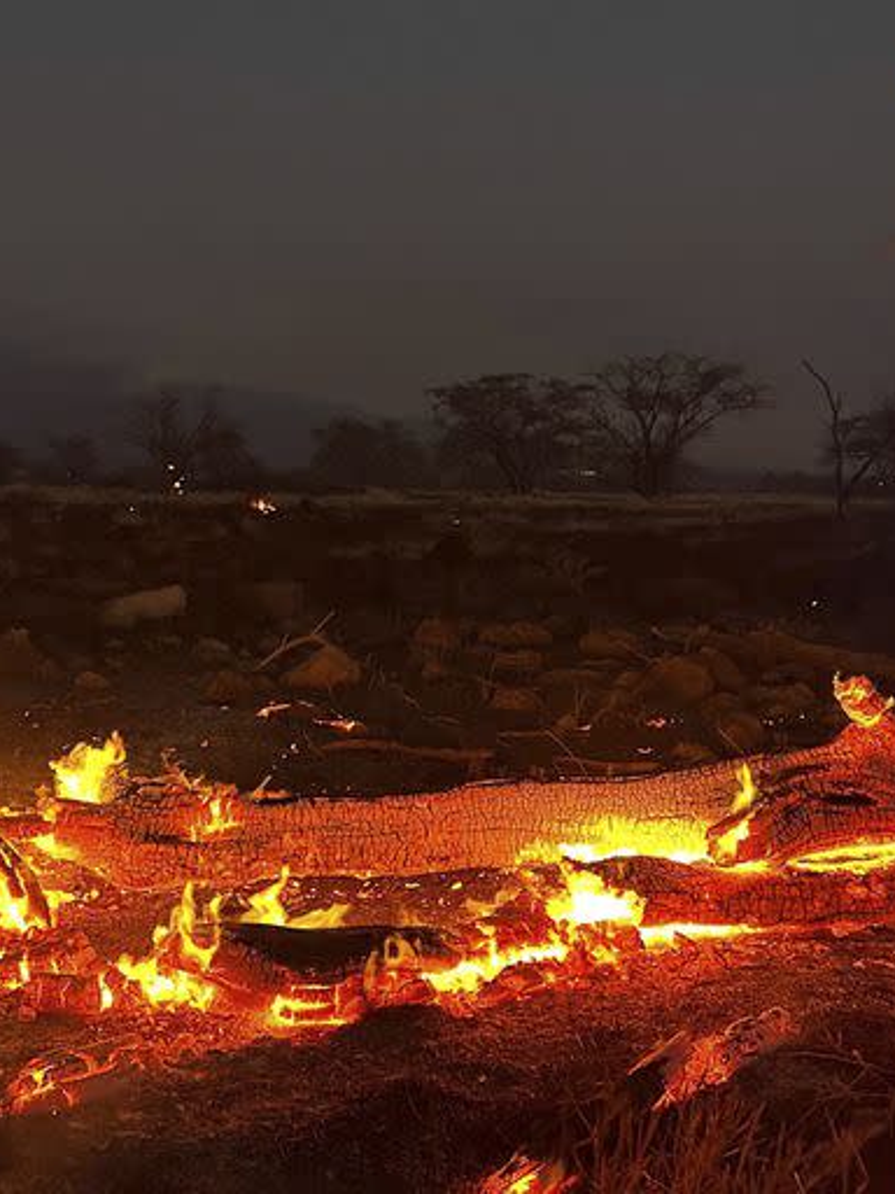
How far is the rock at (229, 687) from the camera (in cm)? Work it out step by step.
Edges: (200, 687), (258, 687)
Physical size ≈ 38.3 cm
Size in pixels = 258 − 200 = 58 px
Focal length ≈ 1190 px
Distance from the camera = focal length × physical size ÷ size in pixels = 1190 × 38.3 ÷ 58 = 785.8 cm
